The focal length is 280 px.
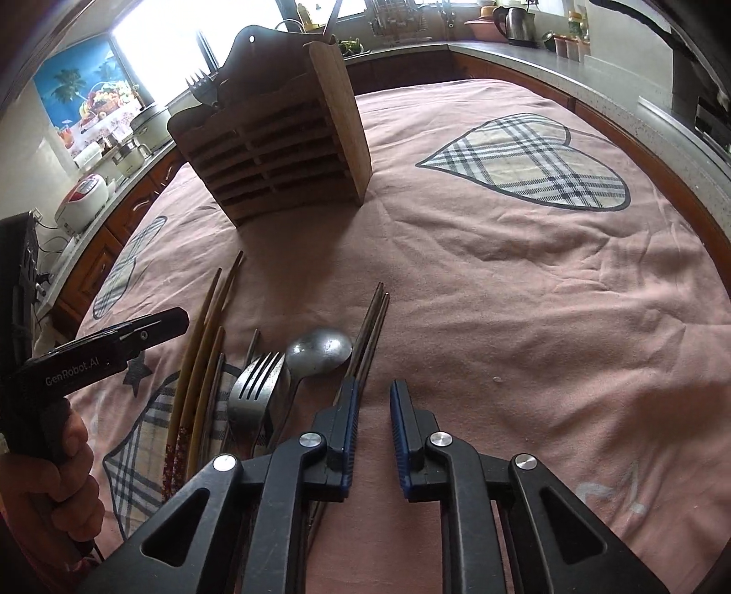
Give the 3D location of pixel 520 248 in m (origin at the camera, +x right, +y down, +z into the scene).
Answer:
(0.089, -0.039, 0.150)

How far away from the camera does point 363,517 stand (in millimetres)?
99

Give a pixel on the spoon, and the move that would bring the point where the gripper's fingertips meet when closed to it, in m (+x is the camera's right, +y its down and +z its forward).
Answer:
(319, 349), offset (-0.028, -0.018, 0.013)

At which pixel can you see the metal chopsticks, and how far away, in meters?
(368, 333), 0.145 meters

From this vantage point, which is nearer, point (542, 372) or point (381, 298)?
point (542, 372)

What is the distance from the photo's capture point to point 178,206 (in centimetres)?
36.3

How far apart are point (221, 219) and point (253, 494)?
0.975 ft

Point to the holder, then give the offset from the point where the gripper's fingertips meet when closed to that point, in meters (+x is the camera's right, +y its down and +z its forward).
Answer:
(283, 151), offset (-0.068, -0.160, 0.052)

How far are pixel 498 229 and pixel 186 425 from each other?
0.772ft

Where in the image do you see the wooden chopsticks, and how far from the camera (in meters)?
(205, 338), 0.171 meters

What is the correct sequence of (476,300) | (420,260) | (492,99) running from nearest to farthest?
(476,300) < (420,260) < (492,99)

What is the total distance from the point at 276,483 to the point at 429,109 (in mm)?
431

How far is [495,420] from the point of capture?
4.14 inches

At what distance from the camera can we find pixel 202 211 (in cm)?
30.6

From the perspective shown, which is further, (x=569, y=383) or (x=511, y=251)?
(x=511, y=251)

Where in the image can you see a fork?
(203, 89)

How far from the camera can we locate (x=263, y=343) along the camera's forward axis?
0.161 metres

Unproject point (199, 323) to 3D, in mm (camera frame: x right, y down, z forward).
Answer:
(-127, 7, 181)

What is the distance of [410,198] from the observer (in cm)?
20.4

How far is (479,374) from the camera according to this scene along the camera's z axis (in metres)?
0.117

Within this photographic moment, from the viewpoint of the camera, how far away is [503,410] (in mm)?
106

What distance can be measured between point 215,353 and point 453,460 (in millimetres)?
159
